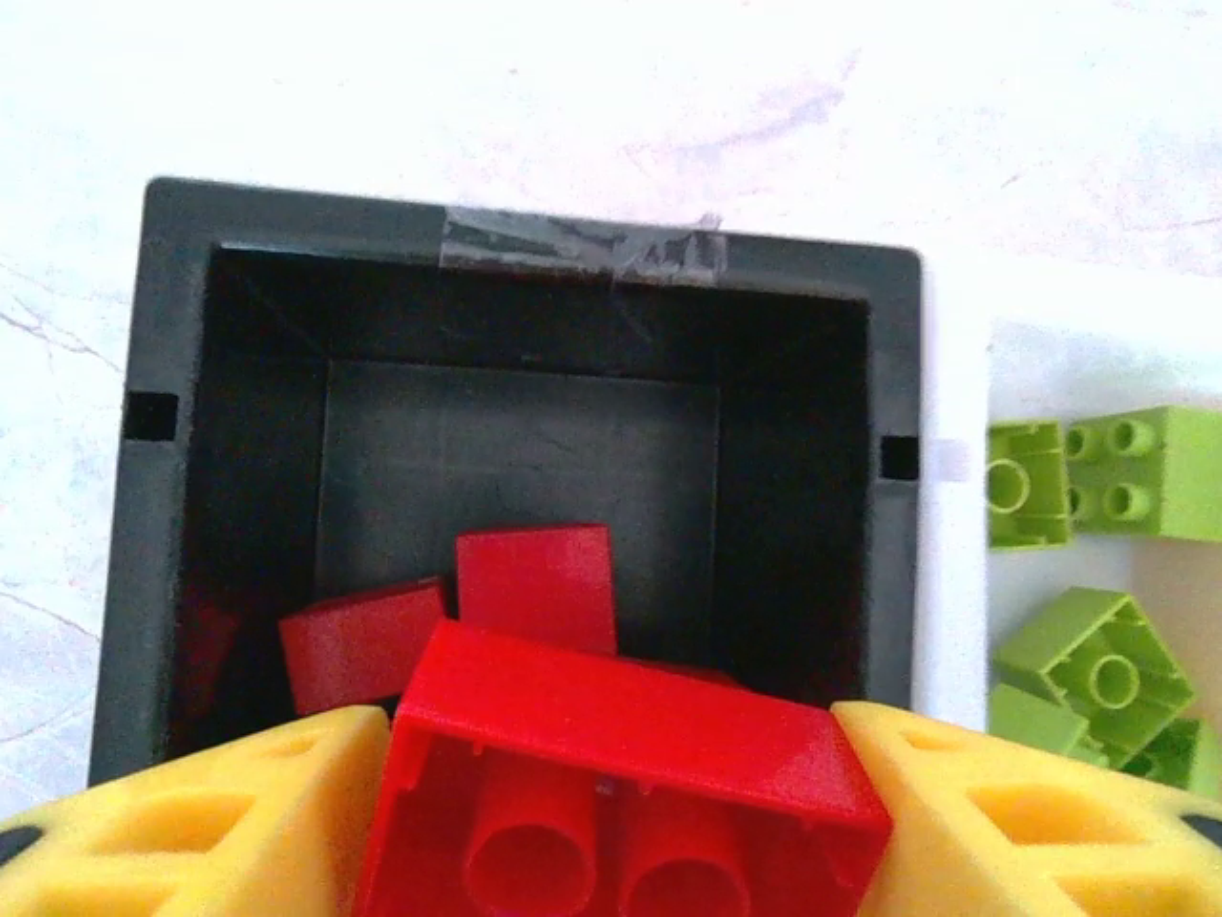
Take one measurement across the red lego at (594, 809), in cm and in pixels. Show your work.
Physical size ≈ 4.8 cm
Edges: (386, 765), (875, 869)
Size in the image = sqrt((875 - 386)^2 + (869 - 765)^2) = 500 px
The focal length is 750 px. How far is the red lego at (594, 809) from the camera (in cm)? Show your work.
Depth = focal length * physical size / size in the image = 750 * 4.8 / 500 = 7.2 cm
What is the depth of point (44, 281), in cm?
17.6
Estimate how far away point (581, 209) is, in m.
0.196
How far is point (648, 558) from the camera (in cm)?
19.0
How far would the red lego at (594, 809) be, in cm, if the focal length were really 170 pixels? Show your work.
Depth = focal length * physical size / size in the image = 170 * 4.8 / 500 = 1.6 cm
